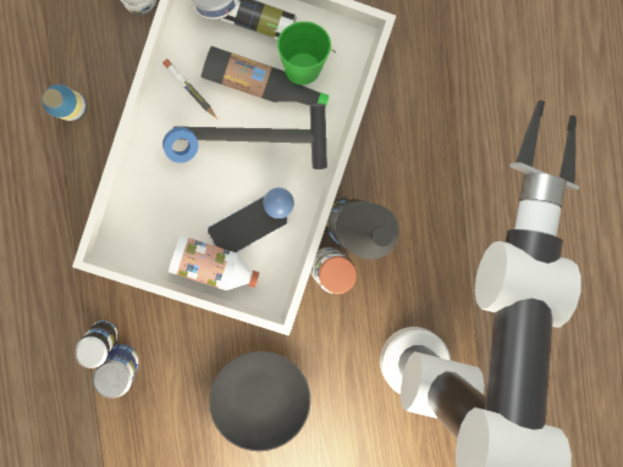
estimated depth of the can at <260, 17>	1.25 m
estimated depth of the bottle at <210, 265>	1.26 m
estimated depth of the spot at pixel <480, 311>	2.08 m
estimated depth of the hammer at <276, 135>	1.22 m
